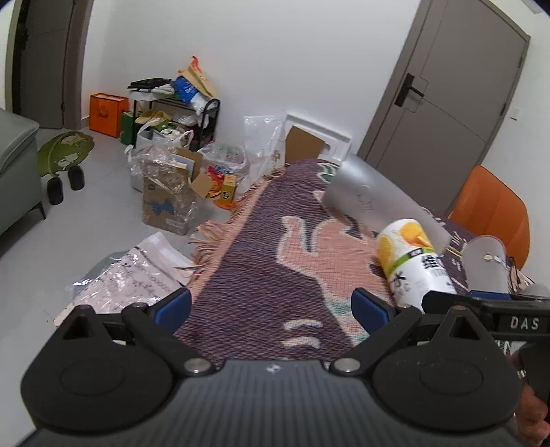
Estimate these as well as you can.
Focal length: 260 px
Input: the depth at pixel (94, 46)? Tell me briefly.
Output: Close to 1.34m.
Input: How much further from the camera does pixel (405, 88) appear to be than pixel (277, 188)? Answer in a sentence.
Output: The gap is 0.89m.
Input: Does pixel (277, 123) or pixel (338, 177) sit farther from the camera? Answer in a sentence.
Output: Pixel (277, 123) is deeper.
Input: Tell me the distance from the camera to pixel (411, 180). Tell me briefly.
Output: Maybe 1.57m.
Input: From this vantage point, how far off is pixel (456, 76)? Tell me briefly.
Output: Estimated at 1.09m.
